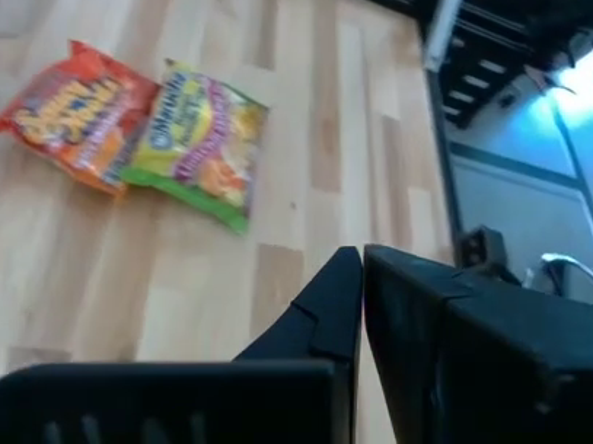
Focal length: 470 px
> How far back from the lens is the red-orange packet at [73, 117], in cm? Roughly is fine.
39 cm
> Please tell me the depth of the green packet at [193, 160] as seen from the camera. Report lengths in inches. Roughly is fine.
16 in
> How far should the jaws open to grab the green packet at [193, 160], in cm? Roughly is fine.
10 cm
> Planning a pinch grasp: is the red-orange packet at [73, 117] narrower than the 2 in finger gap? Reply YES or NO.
NO
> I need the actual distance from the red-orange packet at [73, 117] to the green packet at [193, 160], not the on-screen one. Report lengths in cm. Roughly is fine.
10 cm
